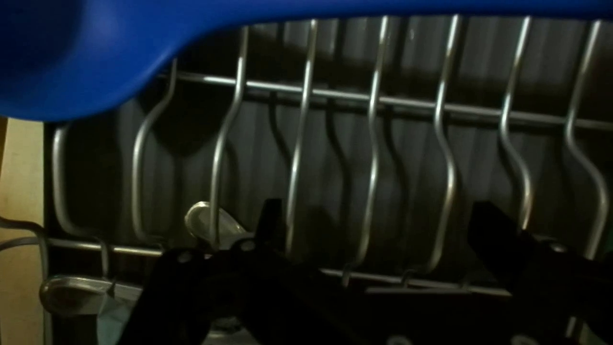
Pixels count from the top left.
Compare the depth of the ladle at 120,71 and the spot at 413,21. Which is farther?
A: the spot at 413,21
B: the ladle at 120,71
A
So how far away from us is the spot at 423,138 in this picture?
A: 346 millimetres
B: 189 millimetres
B
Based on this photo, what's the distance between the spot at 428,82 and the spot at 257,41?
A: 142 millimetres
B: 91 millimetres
B
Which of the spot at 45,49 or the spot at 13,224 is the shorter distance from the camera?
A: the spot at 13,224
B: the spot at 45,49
B
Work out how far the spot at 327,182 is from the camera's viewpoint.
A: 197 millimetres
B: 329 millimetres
A
